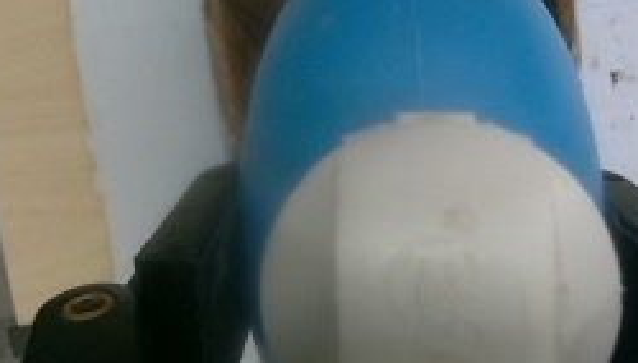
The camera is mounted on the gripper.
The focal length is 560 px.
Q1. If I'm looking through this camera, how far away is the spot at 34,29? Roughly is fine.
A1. approx. 0.35 metres

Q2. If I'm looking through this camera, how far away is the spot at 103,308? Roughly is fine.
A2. approx. 0.07 metres

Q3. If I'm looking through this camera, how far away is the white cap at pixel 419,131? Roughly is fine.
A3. approx. 0.07 metres

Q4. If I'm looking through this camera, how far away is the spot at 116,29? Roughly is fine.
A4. approx. 0.34 metres

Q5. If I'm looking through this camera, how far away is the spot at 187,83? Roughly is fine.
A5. approx. 0.33 metres

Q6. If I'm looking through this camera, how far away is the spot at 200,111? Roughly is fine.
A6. approx. 0.33 metres

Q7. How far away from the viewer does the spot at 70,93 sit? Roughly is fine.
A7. approx. 0.35 metres

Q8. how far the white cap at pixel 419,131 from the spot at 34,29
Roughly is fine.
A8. approx. 0.35 metres

